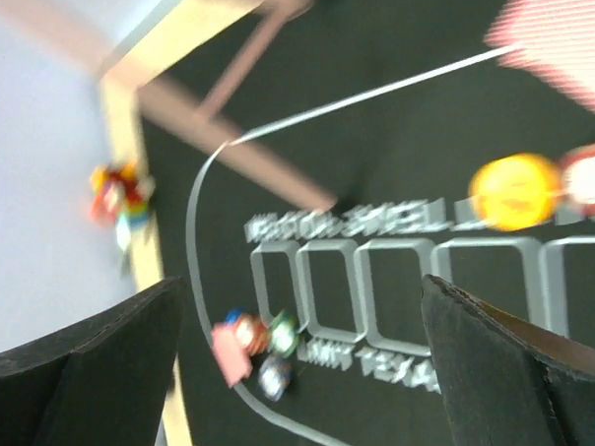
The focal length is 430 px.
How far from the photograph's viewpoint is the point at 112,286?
2.677 feet

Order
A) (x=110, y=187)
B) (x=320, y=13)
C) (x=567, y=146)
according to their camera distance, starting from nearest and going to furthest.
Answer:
(x=567, y=146)
(x=320, y=13)
(x=110, y=187)

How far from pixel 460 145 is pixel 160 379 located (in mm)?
263

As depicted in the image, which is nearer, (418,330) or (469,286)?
(469,286)

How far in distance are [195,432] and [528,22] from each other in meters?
0.715

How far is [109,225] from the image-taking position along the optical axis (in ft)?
2.680

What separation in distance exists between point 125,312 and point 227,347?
1.618 feet

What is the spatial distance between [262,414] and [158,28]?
54.0 centimetres

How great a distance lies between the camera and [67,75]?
0.782 m

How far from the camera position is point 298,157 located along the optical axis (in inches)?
16.95

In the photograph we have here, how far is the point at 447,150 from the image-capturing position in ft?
1.035

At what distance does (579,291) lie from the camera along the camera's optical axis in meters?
0.263

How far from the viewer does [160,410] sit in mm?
125

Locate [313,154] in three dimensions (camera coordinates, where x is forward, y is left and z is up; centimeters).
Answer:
(41.5, -1.6, 6.6)

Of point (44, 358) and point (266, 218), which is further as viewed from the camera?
point (266, 218)

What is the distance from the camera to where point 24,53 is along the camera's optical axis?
0.736m

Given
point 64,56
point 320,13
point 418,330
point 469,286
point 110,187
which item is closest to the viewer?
point 469,286

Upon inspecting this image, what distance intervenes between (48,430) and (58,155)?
31.80 inches

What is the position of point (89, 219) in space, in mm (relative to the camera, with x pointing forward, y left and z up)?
(795, 386, 7)

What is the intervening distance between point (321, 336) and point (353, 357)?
0.043 m

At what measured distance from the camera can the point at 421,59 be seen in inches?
12.65

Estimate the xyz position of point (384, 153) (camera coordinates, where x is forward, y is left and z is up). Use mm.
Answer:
(356, -72, 58)

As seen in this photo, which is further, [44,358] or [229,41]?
[229,41]
